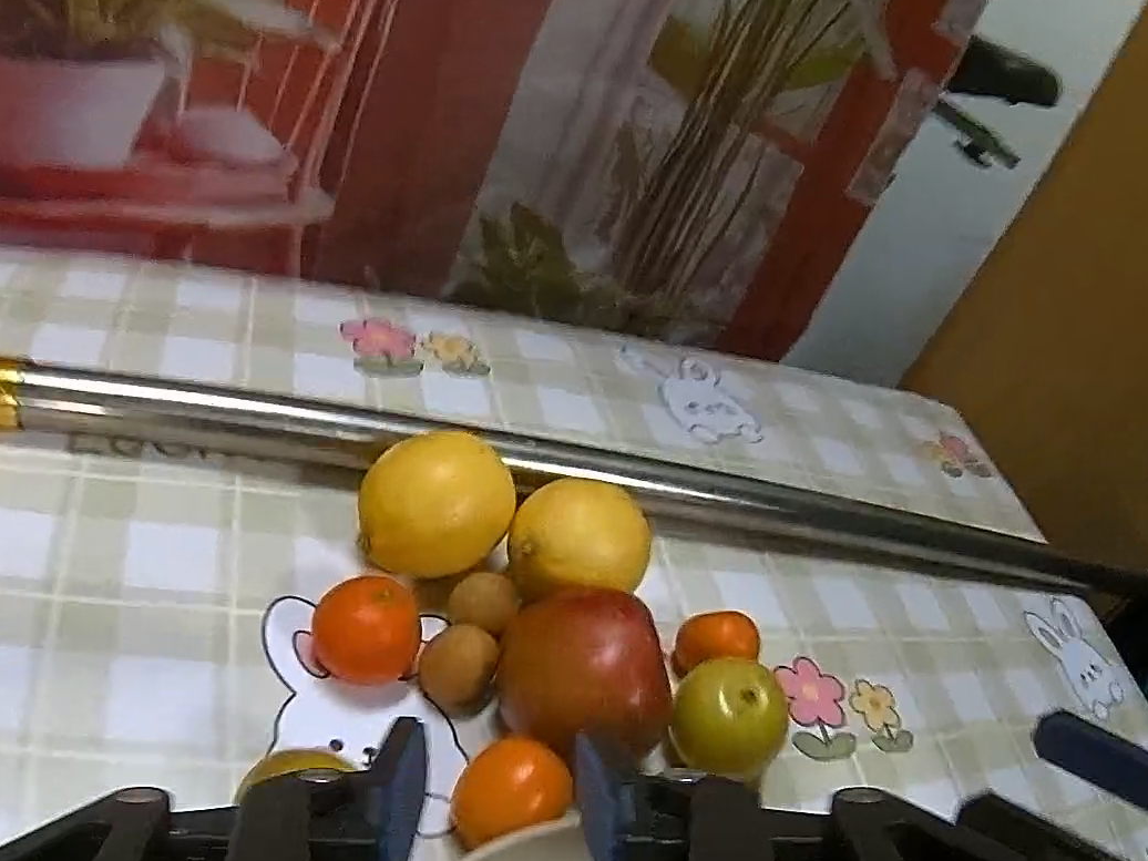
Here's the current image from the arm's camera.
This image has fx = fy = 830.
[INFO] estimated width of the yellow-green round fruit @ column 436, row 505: 59 millimeters.
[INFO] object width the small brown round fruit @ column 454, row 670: 26 millimeters.
